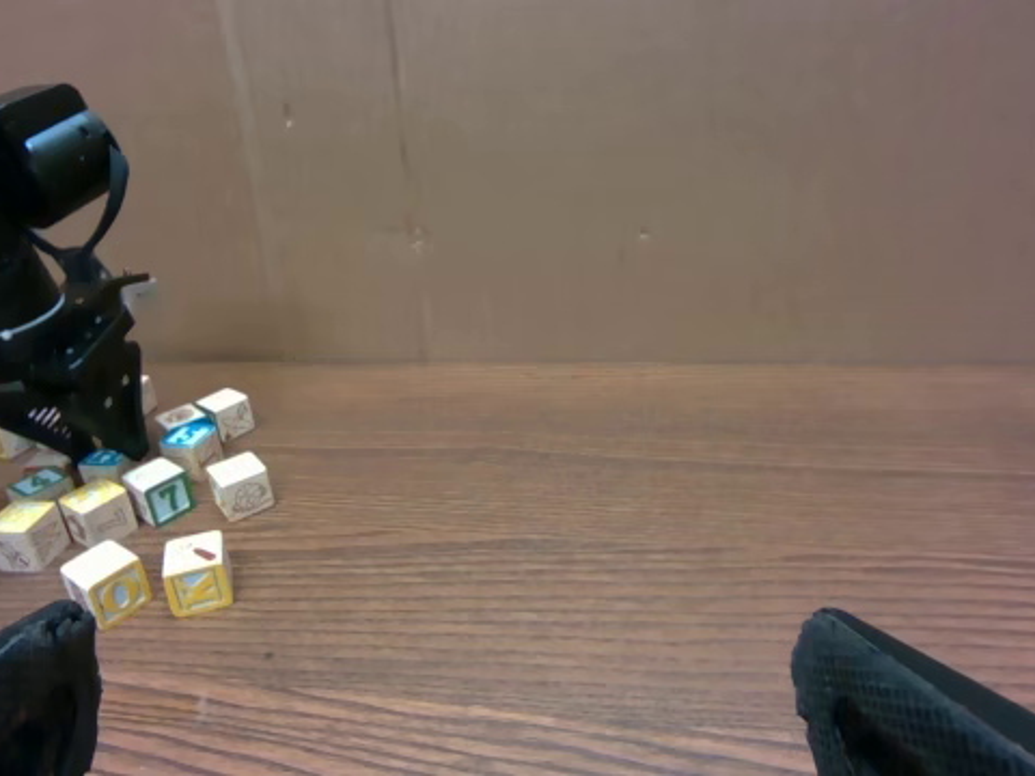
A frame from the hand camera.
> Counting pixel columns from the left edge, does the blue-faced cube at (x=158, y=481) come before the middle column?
yes
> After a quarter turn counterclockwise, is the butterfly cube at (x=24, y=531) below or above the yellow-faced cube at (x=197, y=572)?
below
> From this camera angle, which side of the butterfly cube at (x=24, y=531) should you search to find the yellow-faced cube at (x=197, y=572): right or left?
right
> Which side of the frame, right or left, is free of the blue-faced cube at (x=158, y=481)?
right
